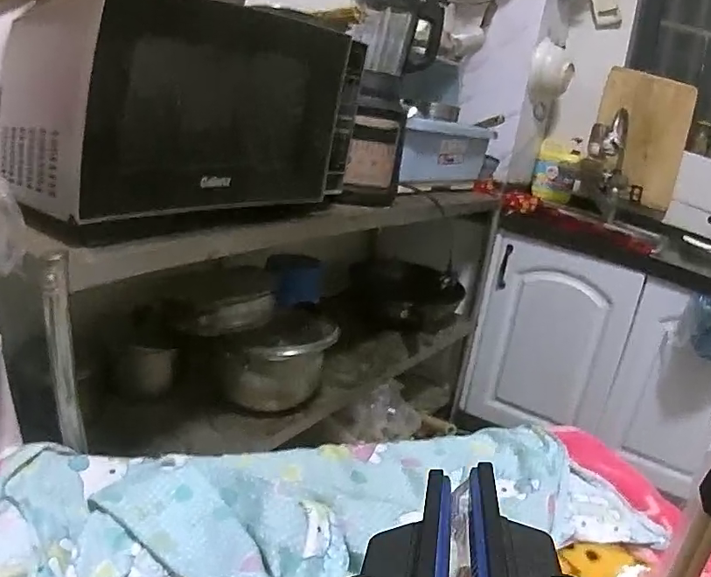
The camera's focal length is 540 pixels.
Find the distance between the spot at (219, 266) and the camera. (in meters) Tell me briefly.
Estimated at 1.162 m.
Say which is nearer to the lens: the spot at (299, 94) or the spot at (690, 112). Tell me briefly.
The spot at (299, 94) sits closer.
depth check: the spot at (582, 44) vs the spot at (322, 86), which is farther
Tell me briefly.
It's the spot at (582, 44).
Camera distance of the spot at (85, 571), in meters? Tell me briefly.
I'd estimate 0.343 m.
